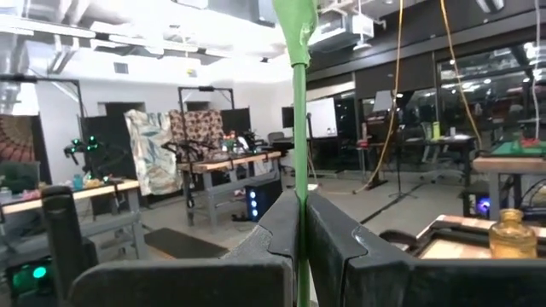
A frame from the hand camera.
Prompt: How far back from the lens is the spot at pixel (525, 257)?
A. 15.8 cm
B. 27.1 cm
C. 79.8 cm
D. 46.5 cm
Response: D

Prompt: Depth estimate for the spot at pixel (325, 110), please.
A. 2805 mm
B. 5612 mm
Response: B

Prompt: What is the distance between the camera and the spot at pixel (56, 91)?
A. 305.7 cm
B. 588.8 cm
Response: A

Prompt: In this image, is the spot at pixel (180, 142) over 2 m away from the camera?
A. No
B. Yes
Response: B

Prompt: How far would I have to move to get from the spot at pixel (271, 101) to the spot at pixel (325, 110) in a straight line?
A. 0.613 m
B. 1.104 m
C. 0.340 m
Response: B

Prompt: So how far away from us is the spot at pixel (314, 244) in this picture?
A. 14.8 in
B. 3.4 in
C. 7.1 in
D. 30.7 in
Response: B

